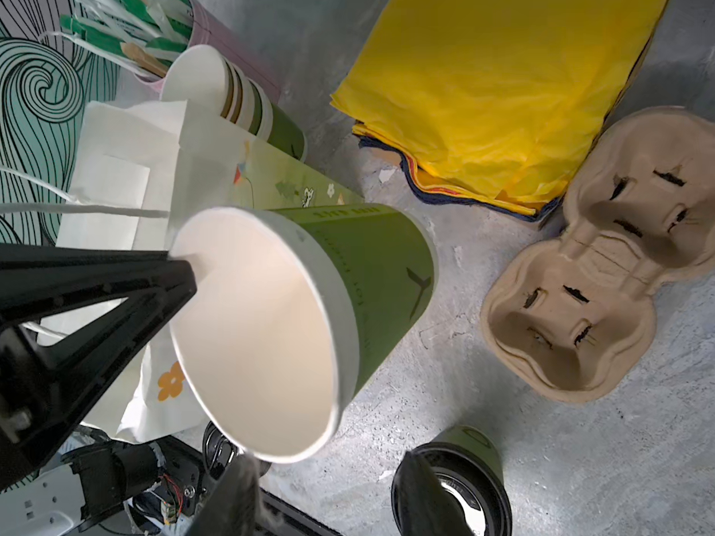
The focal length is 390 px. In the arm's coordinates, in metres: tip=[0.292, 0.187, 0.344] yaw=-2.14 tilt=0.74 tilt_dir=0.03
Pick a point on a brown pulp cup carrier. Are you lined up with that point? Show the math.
Brown pulp cup carrier: at (674, 187)
Going straight down, the gripper lands at: (321, 476)
Error right in the picture ≈ 0.157 m
Error up in the picture ≈ 0.130 m
Picture right, in the arm's axes = (cos(yaw), sin(yaw)) = (cos(-2.14), sin(-2.14)) = (-0.539, -0.842)
Picture up, in the arm's axes = (-sin(yaw), cos(yaw)) = (0.842, -0.539)
Move = error right * picture right + error up * picture up = 0.157 * (-0.539, -0.842) + 0.130 * (0.842, -0.539) = (0.025, -0.202) m
New position = tip + move = (0.292, 0.187) + (0.025, -0.202) = (0.317, -0.015) m
Length of the move = sqrt(0.025^2 + (-0.202)^2) = 0.204 m
Lined up (within 0.02 m)? 0.204 >= 0.02, so no
